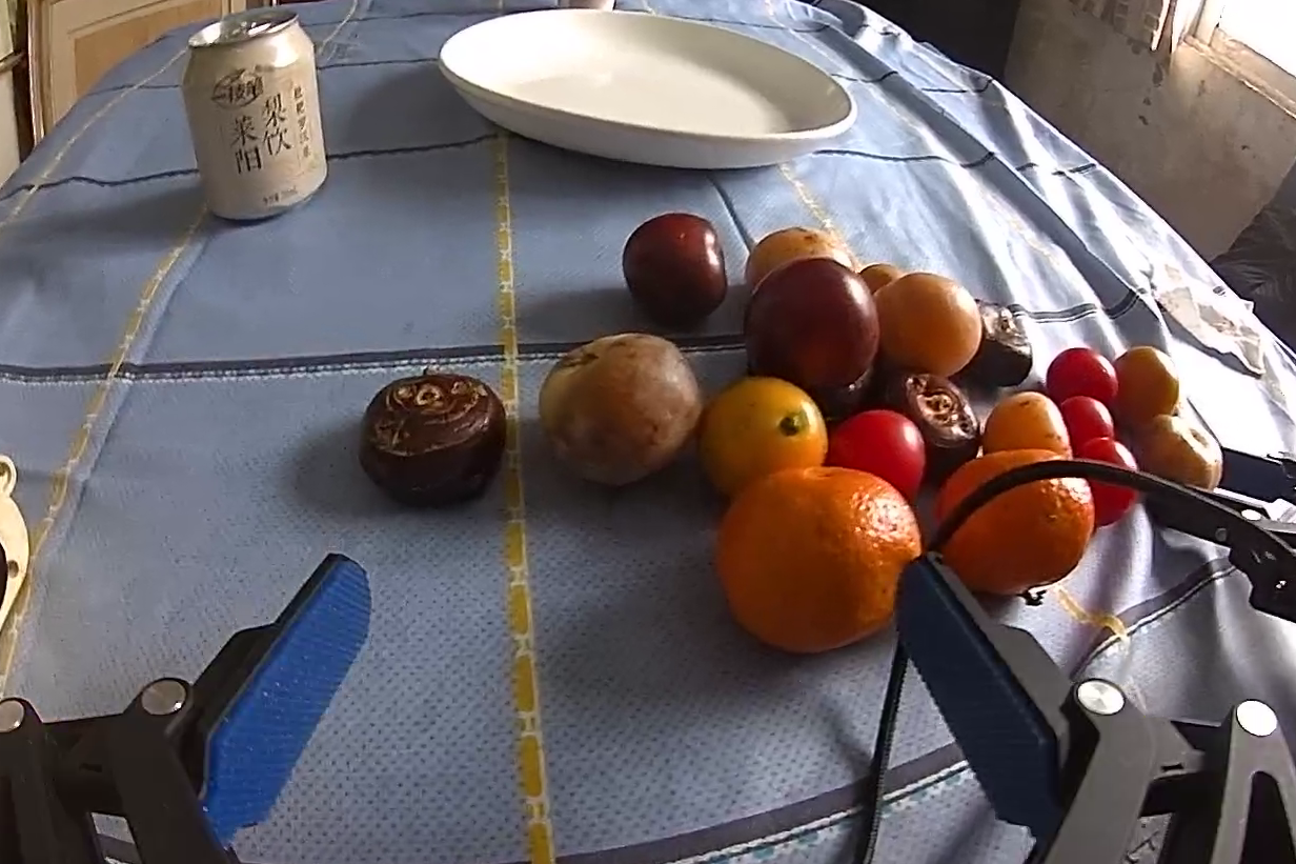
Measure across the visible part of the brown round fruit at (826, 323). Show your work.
True size ≈ 3.9 cm
Edges: (745, 323), (876, 323)
Size in the image = 876 − 745 = 131 px
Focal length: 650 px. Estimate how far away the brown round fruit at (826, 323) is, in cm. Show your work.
Distance from the camera = focal length × true size / size in the image = 650 × 3.9 / 131 = 19.4 cm
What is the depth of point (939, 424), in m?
0.192
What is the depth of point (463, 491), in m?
0.170
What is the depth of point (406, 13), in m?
0.542
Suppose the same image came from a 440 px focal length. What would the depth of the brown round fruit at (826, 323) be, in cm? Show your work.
Distance from the camera = focal length × true size / size in the image = 440 × 3.9 / 131 = 13.1 cm
